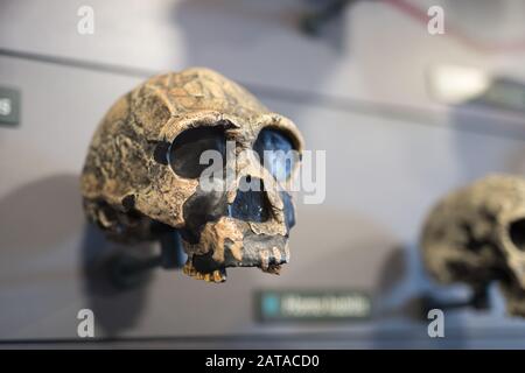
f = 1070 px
how wide would u say the hominid skull located at x=173, y=170 is
[m] 0.133
I'd like to know the width of the nasal opening located at x=250, y=202. [m] 0.026
Say which is nearer to the lens: the green museum label located at x=313, y=305 or the eye socket located at x=195, y=148. eye socket
Of the green museum label located at x=313, y=305 and the eye socket located at x=195, y=148, name the bigger one. green museum label
